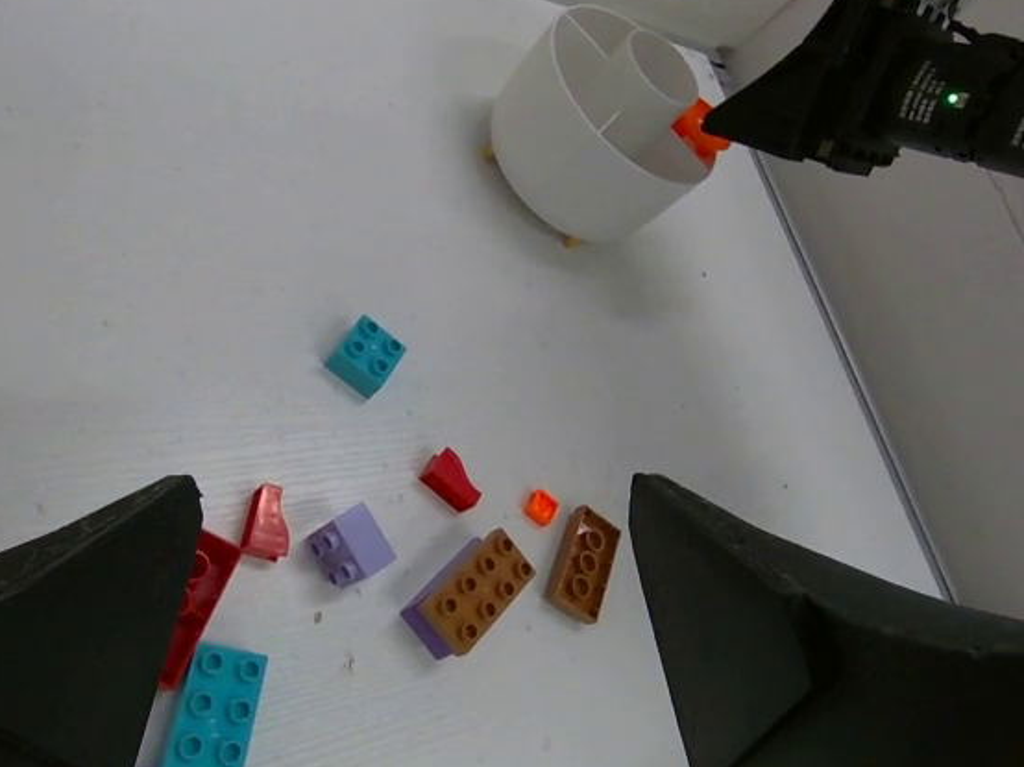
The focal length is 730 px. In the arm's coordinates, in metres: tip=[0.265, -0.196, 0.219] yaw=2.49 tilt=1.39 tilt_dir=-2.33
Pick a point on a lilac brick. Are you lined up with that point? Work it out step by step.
Lilac brick: pixel (350, 547)
Where the gripper would land if lowered vertically: (200, 634)
Gap right in the picture ≈ 0.061 m
Gap up in the picture ≈ 0.042 m
Picture right, in the arm's axes = (cos(yaw), sin(yaw)) = (cos(2.49), sin(2.49)) = (-0.795, 0.606)
Picture up, in the arm's axes = (-sin(yaw), cos(yaw)) = (-0.606, -0.795)
Move = gap right * picture right + gap up * picture up = 0.061 * (-0.795, 0.606) + 0.042 * (-0.606, -0.795) = (-0.074, 0.004) m
New position = tip + move = (0.265, -0.196) + (-0.074, 0.004) = (0.191, -0.192) m
Length of the move = sqrt((-0.074)^2 + 0.004^2) = 0.074 m
Lined up (within 0.02 m)? 0.074 >= 0.02, so no
